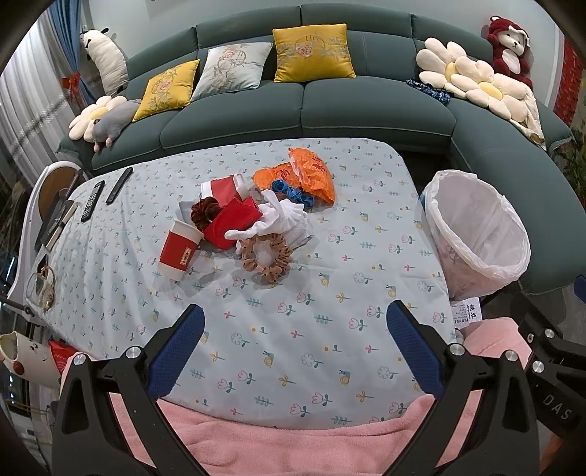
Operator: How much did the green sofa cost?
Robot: Can't tell from the photo
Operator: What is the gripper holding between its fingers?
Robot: Nothing, it's empty
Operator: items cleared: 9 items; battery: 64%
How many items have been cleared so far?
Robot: 9 items
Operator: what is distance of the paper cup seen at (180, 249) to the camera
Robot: 311 millimetres
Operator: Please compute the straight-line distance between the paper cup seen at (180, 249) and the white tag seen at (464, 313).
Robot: 677 millimetres
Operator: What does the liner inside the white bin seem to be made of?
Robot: Thin plastic
